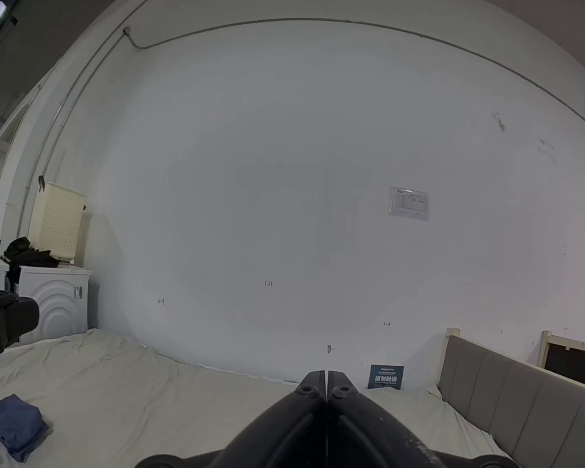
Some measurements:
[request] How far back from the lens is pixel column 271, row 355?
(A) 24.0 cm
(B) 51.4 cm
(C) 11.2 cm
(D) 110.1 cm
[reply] (D)
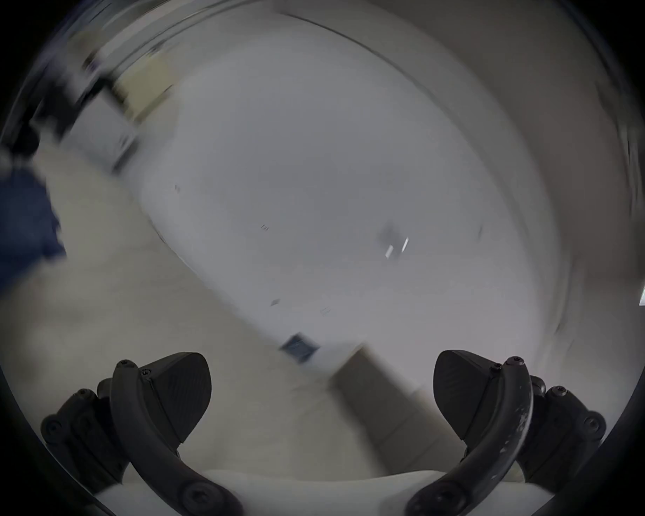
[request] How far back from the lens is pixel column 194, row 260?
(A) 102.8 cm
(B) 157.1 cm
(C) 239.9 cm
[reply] (A)
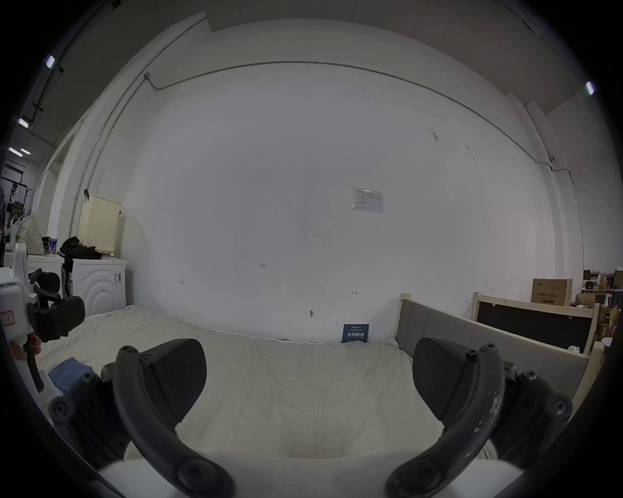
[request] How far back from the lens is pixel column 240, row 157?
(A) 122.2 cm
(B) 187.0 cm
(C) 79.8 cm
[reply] (A)
